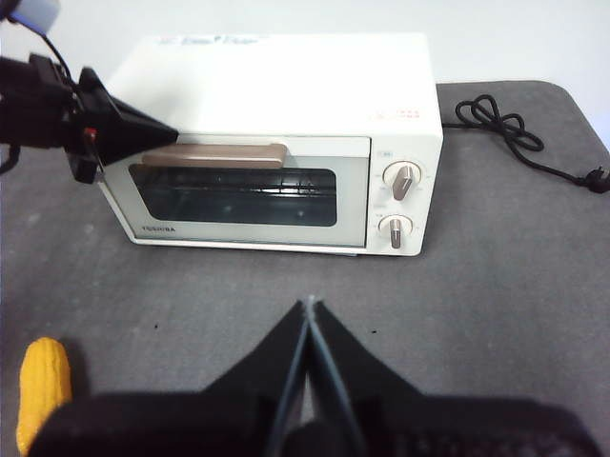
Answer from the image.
Input: After going 7 inches forward, am I still short of the oven at pixel (286, 90)? (Y/N)
Output: Y
Input: Give me the side offset to the handle at pixel (214, 153), measured from the fingertips. (Unit: inches) Digits only. Positive means right.
Output: -3.6
Input: Tell me the sideways distance I'd have to cover to line up with the yellow vegetable at pixel (44, 390). (Unit: inches) Digits only. Use signs: + is right.
Output: -10.0
Input: What lateral offset separates the oven at pixel (286, 90) from the gripper's fingertips in inches? Digits only. Use signs: + is right.
Output: -1.0
Input: Report the distance the handle at pixel (214, 153) lies ahead of the fingertips along the gripper's heading. (Unit: inches) Digits only.
Output: 11.3
Input: How far past the fingertips, in the pointing direction, is the yellow vegetable at pixel (44, 390) in inches? Digits only.
Output: 8.3
